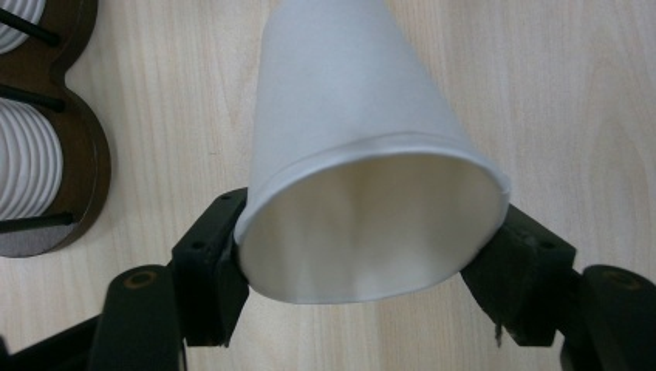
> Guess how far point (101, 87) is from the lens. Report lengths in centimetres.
About 20 cm.
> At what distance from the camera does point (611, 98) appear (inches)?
About 7 in.
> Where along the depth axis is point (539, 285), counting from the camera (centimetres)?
About 7 cm.
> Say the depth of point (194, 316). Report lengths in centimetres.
About 7 cm.
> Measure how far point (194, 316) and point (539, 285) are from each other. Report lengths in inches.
About 3 in.
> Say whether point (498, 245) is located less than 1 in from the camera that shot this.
No.
